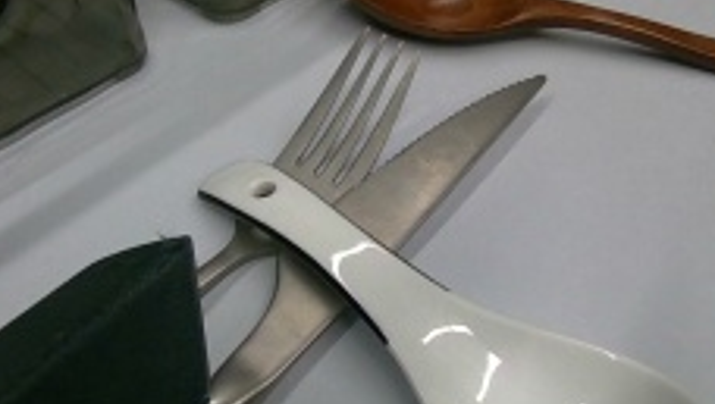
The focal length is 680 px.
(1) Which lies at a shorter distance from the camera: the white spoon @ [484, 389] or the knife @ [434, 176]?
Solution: The white spoon.
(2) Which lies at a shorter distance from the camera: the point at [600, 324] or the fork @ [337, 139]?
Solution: The point at [600, 324].
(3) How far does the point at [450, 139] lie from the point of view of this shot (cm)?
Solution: 18.6 centimeters.
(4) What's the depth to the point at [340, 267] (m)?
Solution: 0.149 meters.
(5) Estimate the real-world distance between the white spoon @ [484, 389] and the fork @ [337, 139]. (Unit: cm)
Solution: 8.7 centimeters.
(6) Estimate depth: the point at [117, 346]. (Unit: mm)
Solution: 74 millimeters.
